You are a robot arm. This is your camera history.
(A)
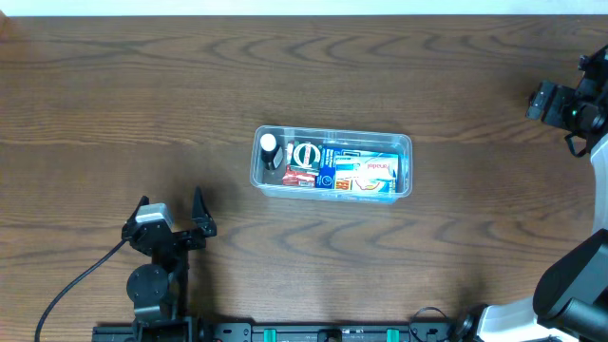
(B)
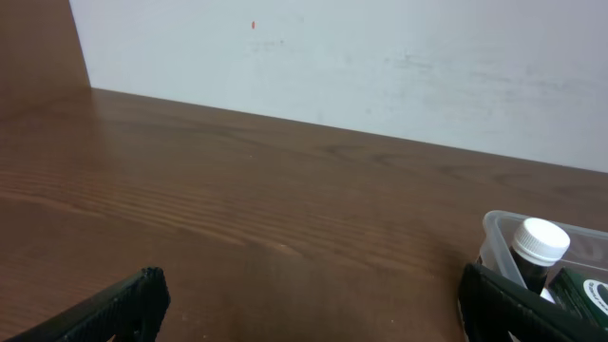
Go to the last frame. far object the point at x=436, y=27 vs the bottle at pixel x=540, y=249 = point at x=436, y=27
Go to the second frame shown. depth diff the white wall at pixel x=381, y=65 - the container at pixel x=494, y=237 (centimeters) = 32.2
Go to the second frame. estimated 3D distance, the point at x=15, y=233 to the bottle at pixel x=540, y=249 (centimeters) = 46.1
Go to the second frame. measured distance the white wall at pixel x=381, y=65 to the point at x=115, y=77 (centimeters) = 55.0
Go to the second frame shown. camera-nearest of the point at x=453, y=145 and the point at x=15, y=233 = point at x=15, y=233
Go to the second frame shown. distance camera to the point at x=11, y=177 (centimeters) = 38.1
